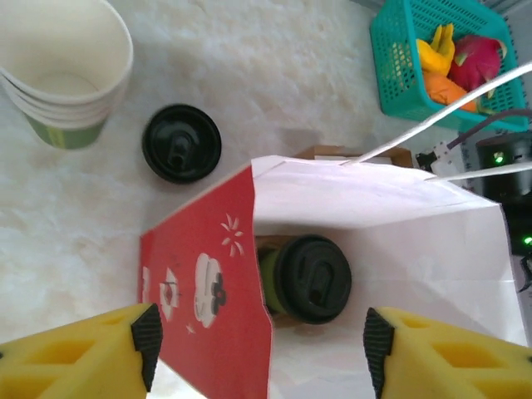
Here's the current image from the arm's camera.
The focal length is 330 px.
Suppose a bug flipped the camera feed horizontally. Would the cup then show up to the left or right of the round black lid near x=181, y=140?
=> right
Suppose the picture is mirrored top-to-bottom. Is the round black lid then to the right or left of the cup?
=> right
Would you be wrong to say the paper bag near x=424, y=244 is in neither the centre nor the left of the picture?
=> no
